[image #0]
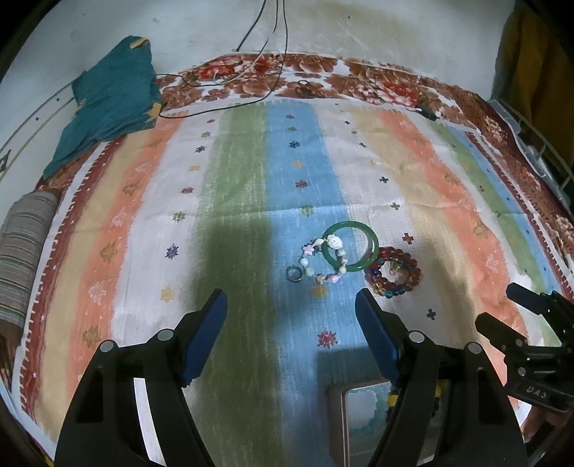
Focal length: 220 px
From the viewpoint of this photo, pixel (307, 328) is 22.5 centimeters away.
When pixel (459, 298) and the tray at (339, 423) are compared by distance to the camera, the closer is the tray at (339, 423).
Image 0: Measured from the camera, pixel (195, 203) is 31.3 centimeters away.
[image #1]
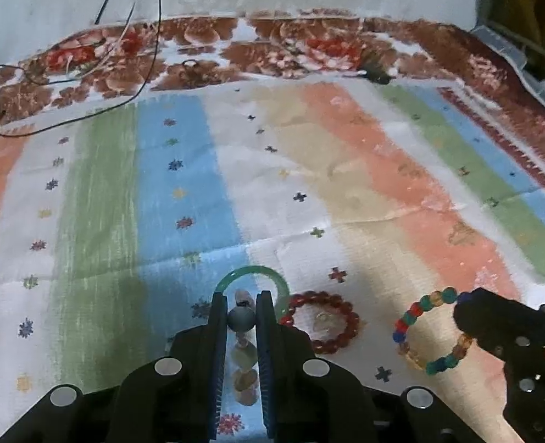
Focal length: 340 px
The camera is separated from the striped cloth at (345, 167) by 47.7 centimeters.
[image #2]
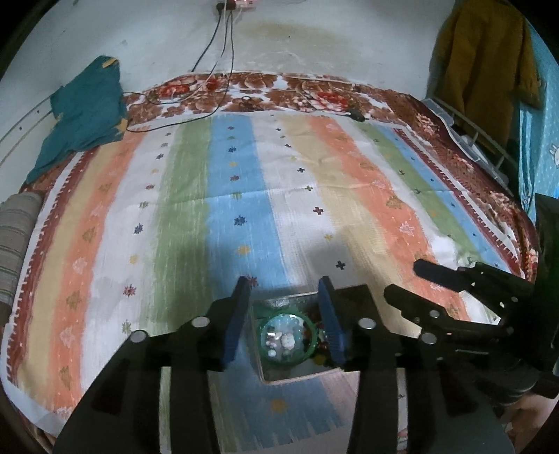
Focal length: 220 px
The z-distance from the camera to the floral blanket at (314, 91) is 77.7 centimeters.
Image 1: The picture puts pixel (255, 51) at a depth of 74.5 centimeters.
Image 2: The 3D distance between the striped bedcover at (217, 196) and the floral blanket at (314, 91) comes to 70.7 centimeters.
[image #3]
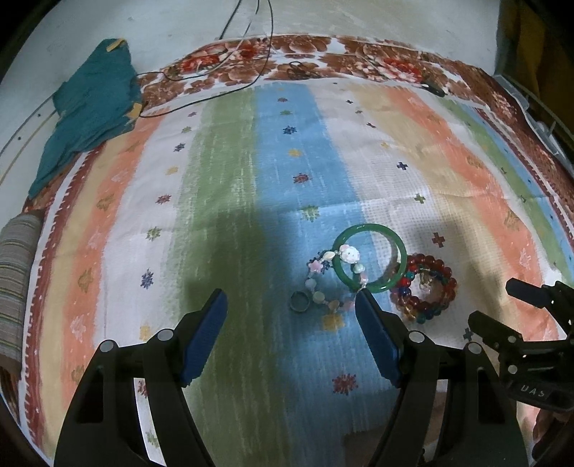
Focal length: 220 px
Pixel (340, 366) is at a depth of 16.2 centimeters.
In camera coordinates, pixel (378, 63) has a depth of 50.3 centimeters.
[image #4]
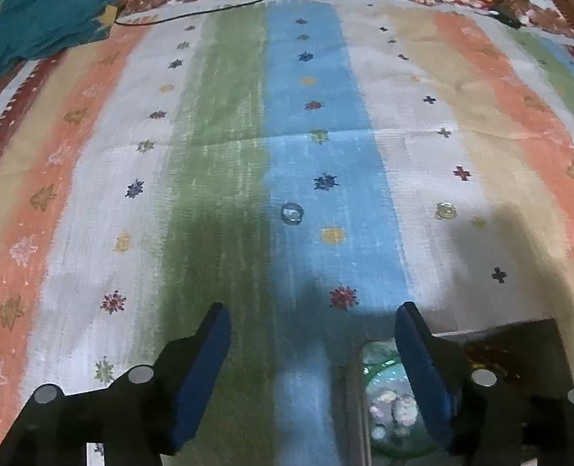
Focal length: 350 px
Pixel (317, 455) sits 19.3 centimeters from the camera.
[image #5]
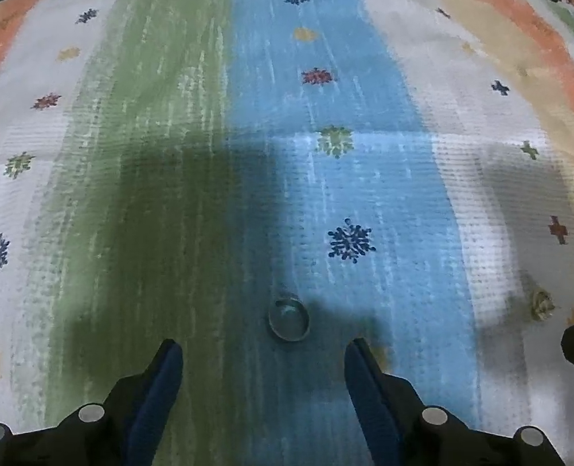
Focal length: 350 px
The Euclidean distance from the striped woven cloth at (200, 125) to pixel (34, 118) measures 12.1 centimeters.
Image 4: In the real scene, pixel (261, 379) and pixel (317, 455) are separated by 6.6 centimeters, point to point.
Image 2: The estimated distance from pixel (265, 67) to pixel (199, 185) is 75.1 centimeters.
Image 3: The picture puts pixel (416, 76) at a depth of 49.1 centimeters.
